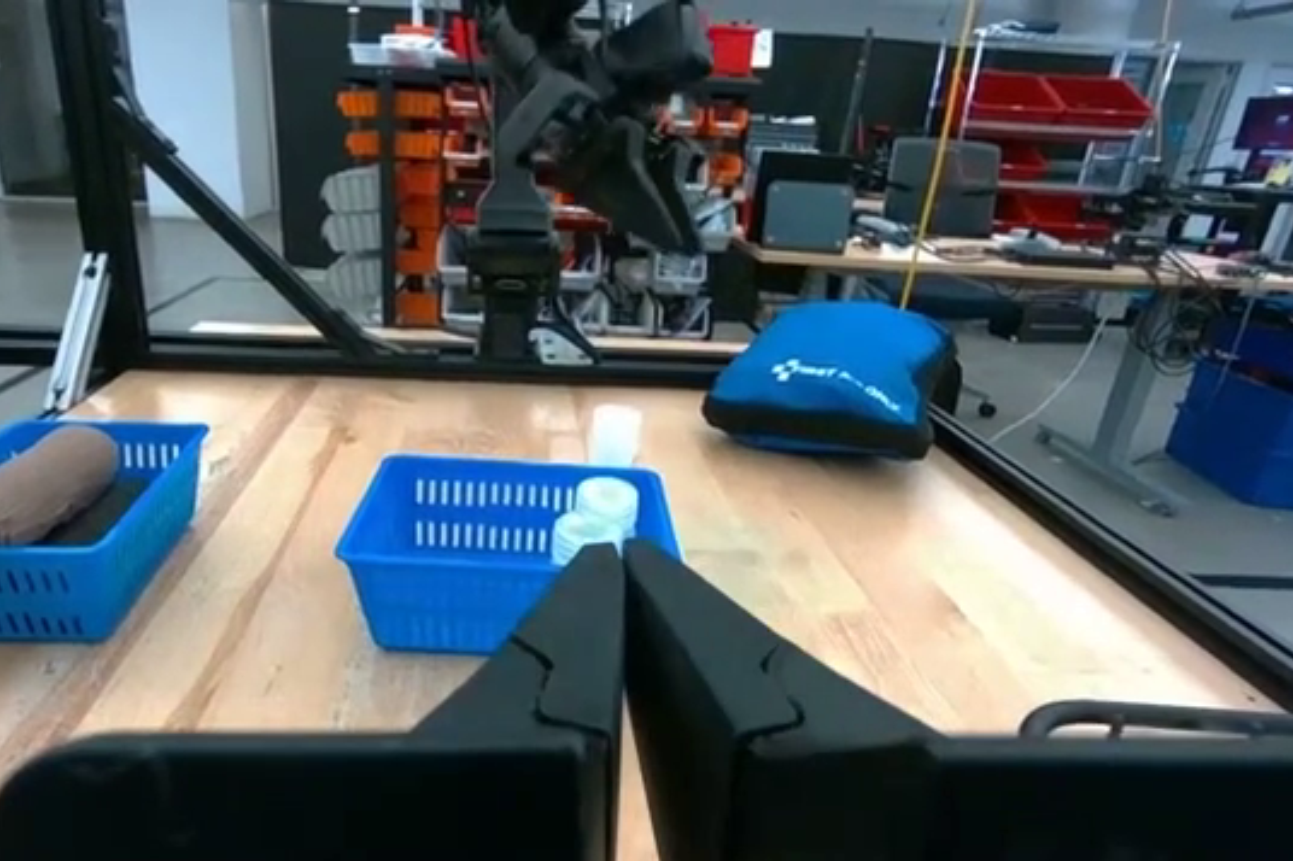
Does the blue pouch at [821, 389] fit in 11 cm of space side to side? no
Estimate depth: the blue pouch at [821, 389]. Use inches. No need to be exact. Approximately 23 in.
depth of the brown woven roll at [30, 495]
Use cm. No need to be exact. The brown woven roll at [30, 495] sits about 35 cm away.
